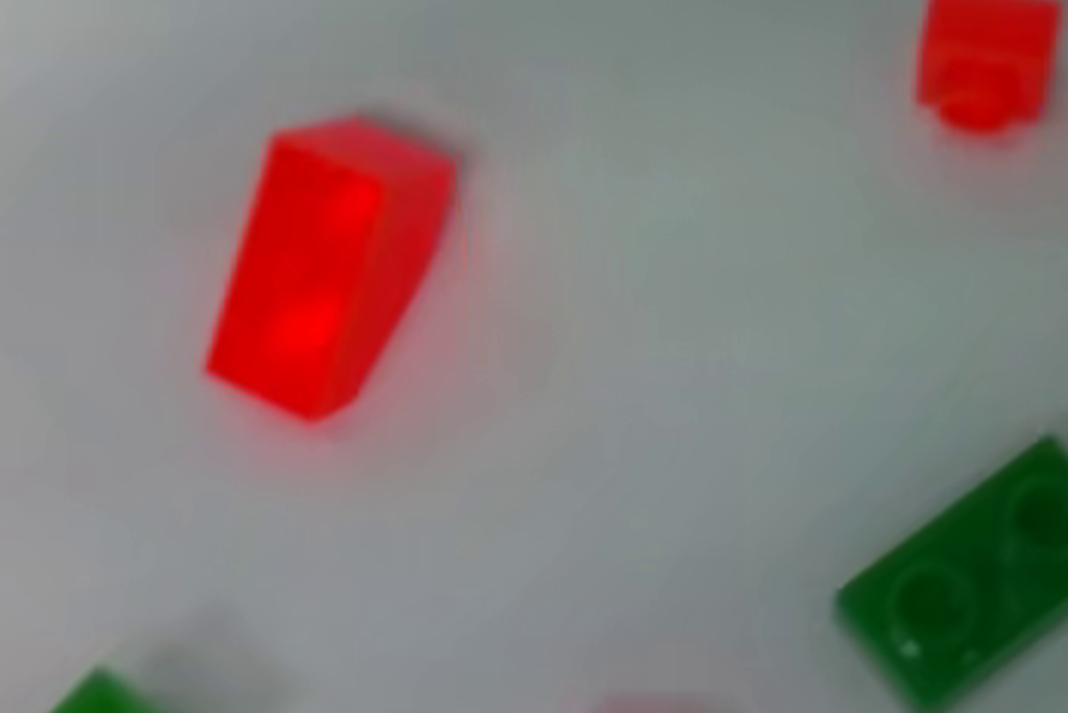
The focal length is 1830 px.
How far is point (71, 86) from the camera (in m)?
0.24
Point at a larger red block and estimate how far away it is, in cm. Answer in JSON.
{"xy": [323, 268], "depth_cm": 21.3}
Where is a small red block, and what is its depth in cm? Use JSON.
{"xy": [984, 53], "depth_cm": 21.9}
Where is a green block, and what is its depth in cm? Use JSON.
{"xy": [984, 574], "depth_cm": 20.1}
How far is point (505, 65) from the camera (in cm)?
23.9
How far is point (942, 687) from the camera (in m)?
0.20
